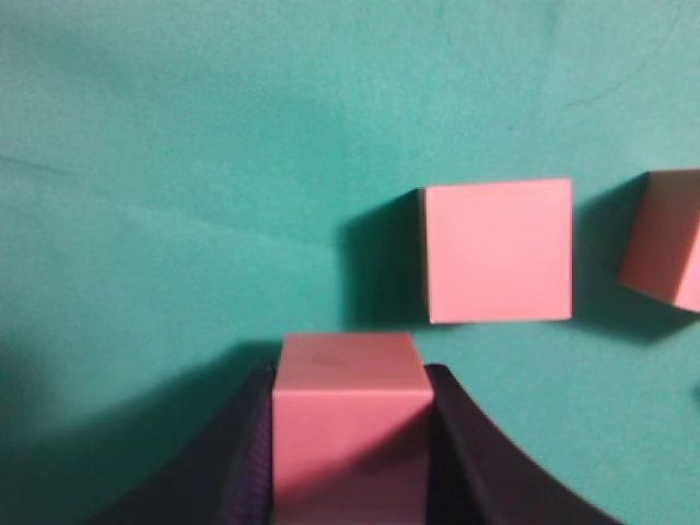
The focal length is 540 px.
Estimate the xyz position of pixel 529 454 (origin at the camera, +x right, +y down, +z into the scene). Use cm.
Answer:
(4.9, 5.9, 15.0)

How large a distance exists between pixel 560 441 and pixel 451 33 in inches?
4.48

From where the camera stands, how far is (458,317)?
0.116 metres

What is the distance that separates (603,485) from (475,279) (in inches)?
3.18

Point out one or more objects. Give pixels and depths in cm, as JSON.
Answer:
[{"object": "held cube", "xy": [348, 432], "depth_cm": 9.9}]

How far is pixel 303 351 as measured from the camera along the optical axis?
118 millimetres

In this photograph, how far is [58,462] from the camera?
15.8 centimetres

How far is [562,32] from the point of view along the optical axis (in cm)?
13.7

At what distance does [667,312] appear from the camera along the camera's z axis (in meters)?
0.143

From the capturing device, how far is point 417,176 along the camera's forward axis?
0.143m

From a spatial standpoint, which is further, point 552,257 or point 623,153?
point 623,153

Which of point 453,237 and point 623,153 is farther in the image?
point 623,153

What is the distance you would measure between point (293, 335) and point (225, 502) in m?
0.060

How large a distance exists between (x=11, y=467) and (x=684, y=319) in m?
0.194

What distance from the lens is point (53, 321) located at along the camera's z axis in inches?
6.03

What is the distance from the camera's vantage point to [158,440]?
0.156m

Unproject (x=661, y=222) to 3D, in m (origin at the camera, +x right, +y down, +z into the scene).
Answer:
(0.073, -0.005, 0.128)
